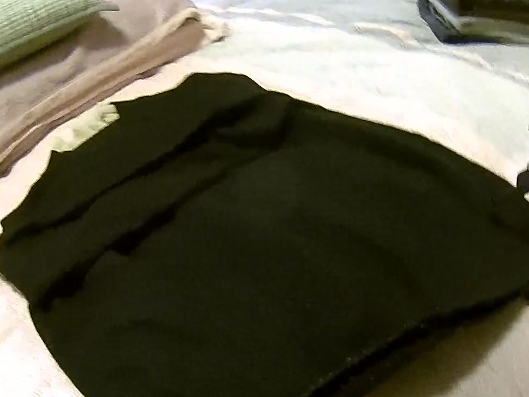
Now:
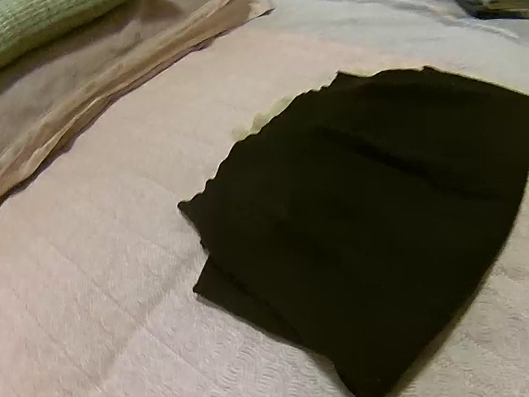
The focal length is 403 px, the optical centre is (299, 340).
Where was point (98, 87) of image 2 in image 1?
[35, 116]
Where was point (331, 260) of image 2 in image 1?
[114, 320]
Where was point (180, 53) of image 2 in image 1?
[123, 82]
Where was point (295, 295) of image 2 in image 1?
[74, 352]
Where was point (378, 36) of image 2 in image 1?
[315, 64]
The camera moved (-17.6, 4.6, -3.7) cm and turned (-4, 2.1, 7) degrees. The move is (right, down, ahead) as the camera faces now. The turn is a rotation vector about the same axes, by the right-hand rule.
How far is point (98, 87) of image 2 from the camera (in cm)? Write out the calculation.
Same point in image 1: (35, 116)
Lens distortion: too large to triangulate
Estimated depth ≈ 45.2 cm
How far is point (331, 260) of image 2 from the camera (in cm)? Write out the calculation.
Same point in image 1: (114, 320)
Lens distortion: too large to triangulate
Estimated depth ≈ 31.0 cm
